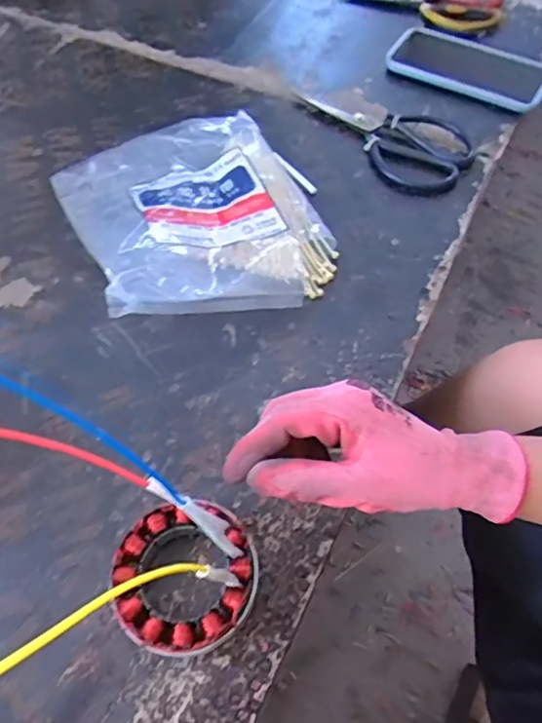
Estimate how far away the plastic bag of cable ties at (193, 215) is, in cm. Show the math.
Endpoints: (109, 316), (322, 220)
Physical span ≈ 20.4 cm
Apparent span = √((322 − 109)² + (316 − 220)²) = 234 px
Focal length ≈ 570 px
Distance = focal length × physical span ÷ apparent span = 570 × 20.4 ÷ 234 = 49.7 cm
